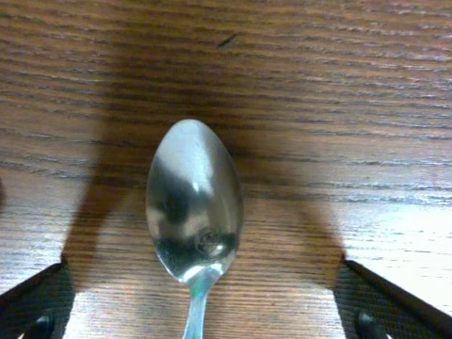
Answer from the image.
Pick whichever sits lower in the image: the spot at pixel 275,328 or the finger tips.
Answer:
the spot at pixel 275,328
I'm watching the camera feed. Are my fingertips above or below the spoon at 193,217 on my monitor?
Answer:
below
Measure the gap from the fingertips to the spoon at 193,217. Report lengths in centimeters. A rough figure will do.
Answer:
3
